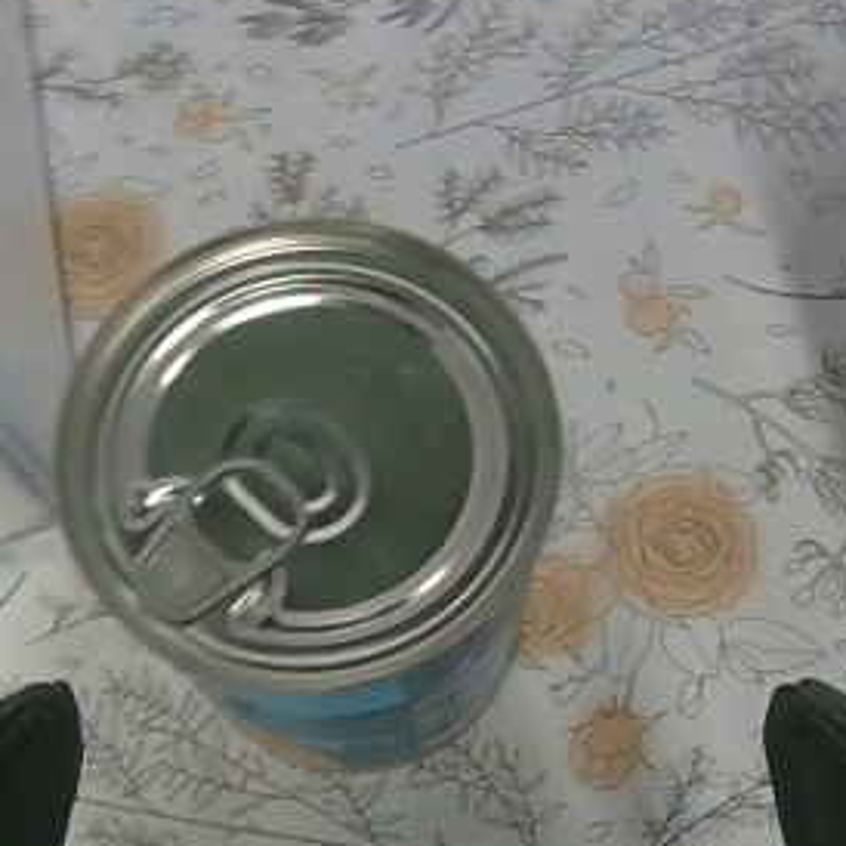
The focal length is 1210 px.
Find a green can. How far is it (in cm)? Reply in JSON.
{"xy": [307, 446], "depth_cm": 20.3}
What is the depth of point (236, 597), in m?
0.194
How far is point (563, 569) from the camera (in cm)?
31.0
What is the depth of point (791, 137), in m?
0.347
